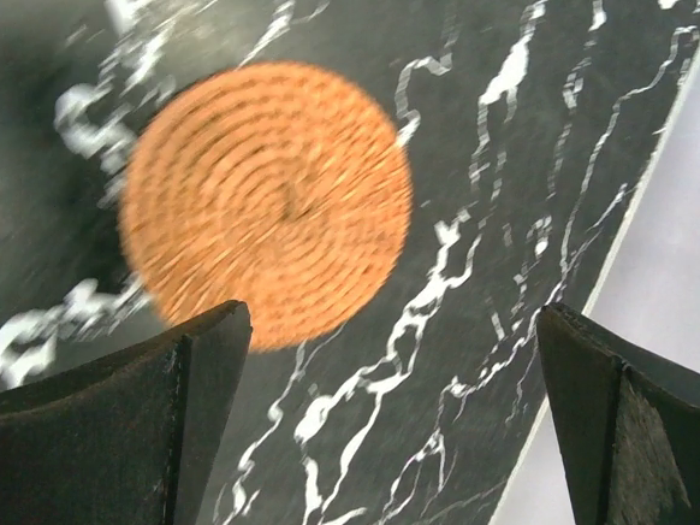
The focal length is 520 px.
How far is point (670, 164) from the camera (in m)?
0.291
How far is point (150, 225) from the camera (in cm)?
15.7
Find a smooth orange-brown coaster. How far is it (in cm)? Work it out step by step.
Location: (268, 194)
Opposite edges: (132, 158), (401, 246)
Apparent span = √((401 − 132)² + (246 − 158)²) = 283 px
Actual span ≈ 9.7 cm
Distance from the camera = focal length × actual span ÷ apparent span = 520 × 9.7 ÷ 283 = 17.8 cm
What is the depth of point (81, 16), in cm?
13.5
